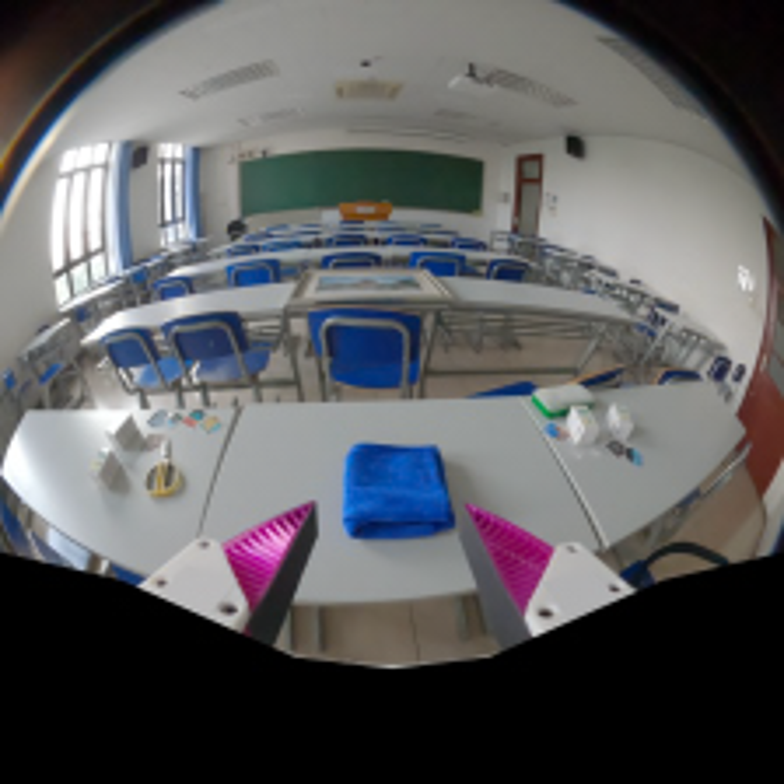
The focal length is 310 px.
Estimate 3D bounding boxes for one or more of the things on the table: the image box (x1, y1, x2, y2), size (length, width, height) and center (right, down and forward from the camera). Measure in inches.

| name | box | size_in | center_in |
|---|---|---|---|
| blue folded towel | [343, 444, 455, 539] | [5.8, 5.6, 1.8] | [0.2, 5.5, 16.8] |

